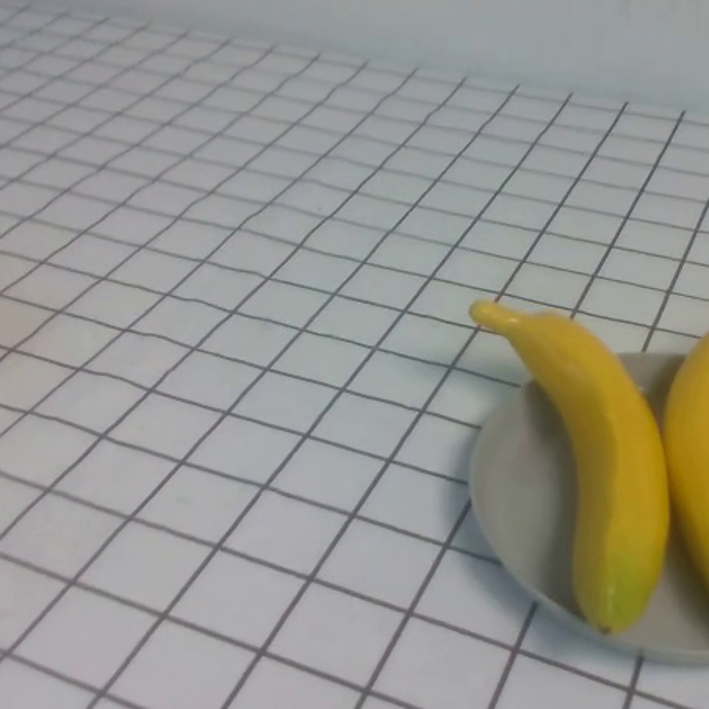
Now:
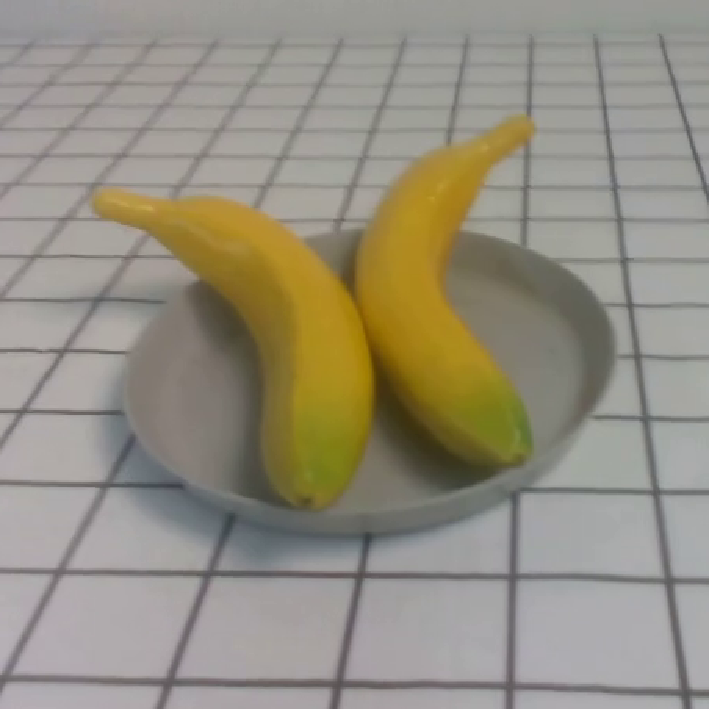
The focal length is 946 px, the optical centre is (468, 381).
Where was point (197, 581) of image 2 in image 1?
[506, 654]
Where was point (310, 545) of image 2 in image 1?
[594, 649]
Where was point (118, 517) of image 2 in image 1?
[452, 577]
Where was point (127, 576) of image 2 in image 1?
[455, 634]
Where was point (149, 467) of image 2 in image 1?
[477, 539]
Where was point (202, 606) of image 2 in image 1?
[508, 677]
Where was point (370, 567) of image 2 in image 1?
[639, 686]
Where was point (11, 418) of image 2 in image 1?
[381, 465]
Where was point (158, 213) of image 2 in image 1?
[520, 326]
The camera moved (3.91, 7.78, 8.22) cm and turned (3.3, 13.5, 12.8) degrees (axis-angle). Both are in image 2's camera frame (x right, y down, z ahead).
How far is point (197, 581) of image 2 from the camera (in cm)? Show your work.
In image 1: (506, 654)
Lens distortion: small
Without the rotation = (506, 654) rotated by (-3.3, -13.5, -12.8) degrees = (350, 727)
Shift in x = 350 - 197 = 153 px
Pixels from centre = 350 - 468 = -118 px
Depth = (focal length × move right - pixels from centre × move ahead) / shift = (946 × 3.91 - (-118) × 8.22) / 153 = (3698.86 - (-969.96)) / 153 = 4668.82 / 153 = 30.5 cm
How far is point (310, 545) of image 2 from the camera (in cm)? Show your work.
In image 1: (594, 649)
Lens distortion: small
Without the rotation = (594, 649) rotated by (-3.3, -13.5, -12.8) degrees = (435, 695)
Shift in y = 695 - 545 = 150 px
Pixels from centre = 695 - 381 = 314 px
Depth = (focal length × move down - pixels from centre × move ahead) / shift = (946 × 7.78 - 314 × 8.22) / 150 = (7359.88 - 2581.08) / 150 = 4778.8 / 150 = 31.9 cm
